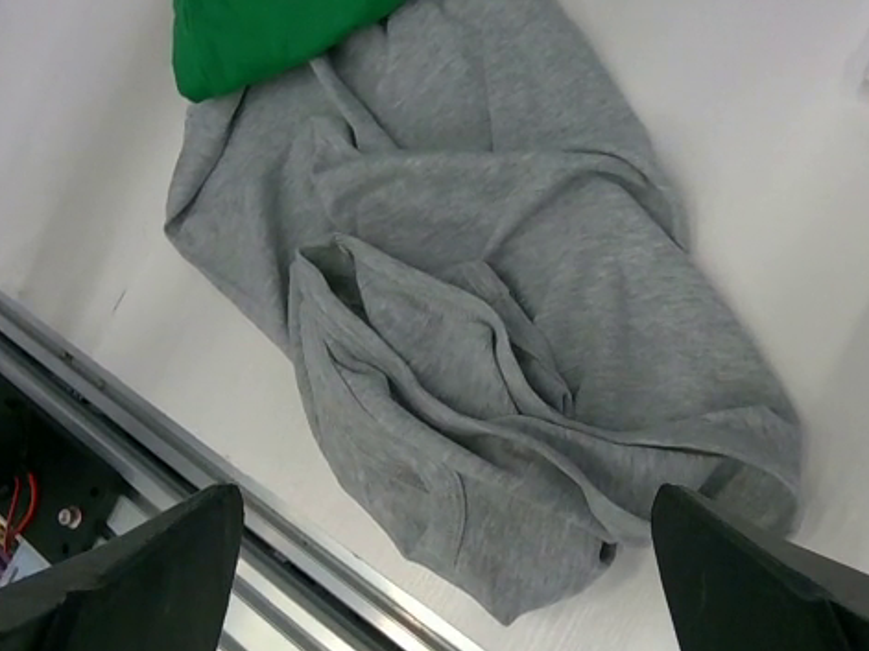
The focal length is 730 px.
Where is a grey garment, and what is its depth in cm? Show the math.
Location: (440, 213)
Edge pixels: (310, 421), (676, 207)
Size in the image = sqrt((676 - 310)**2 + (421 - 207)**2) = 424 px
Real size ~ 20.3 cm
Depth = focal length * real size / size in the image = 730 * 20.3 / 424 = 35.0 cm
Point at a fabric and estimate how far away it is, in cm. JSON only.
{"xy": [255, 19], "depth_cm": 39.9}
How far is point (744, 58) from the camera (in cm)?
33.8
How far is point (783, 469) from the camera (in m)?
0.29
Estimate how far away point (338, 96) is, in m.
0.40
